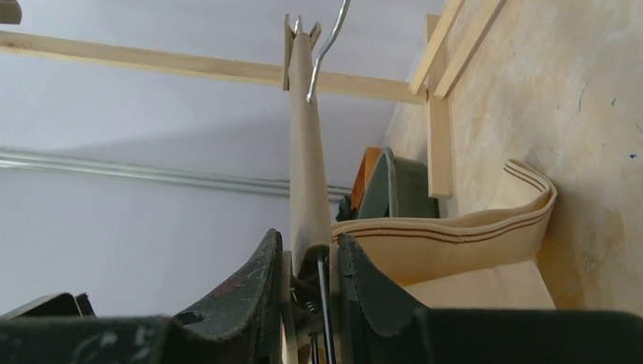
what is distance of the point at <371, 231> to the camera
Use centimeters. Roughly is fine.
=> Estimated at 19cm.
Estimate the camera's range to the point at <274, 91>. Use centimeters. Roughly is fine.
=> Around 76cm.
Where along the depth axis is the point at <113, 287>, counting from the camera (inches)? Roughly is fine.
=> 34in.
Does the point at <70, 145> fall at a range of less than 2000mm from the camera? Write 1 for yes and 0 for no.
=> 1
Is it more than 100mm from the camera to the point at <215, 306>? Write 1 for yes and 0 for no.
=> 0
